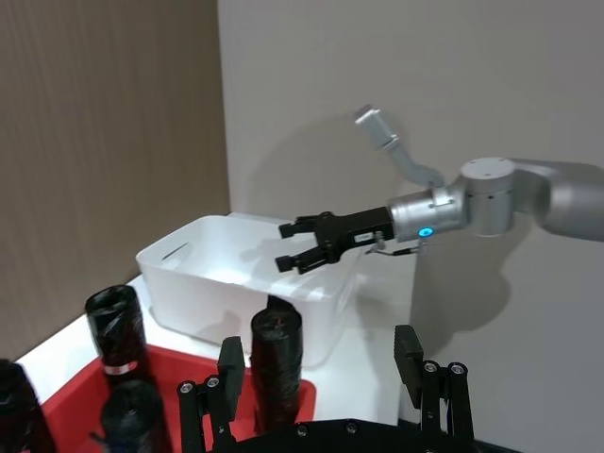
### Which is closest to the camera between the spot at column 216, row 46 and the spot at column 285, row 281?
the spot at column 285, row 281

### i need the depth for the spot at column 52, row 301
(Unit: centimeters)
53.7 cm

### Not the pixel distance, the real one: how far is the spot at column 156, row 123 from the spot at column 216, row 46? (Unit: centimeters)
27.5 cm

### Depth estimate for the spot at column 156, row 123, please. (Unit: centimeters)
69.3 cm

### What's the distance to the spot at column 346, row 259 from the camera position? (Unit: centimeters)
62.3 cm

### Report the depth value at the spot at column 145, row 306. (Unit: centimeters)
61.2 cm

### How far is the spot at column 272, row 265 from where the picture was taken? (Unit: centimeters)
67.1 cm

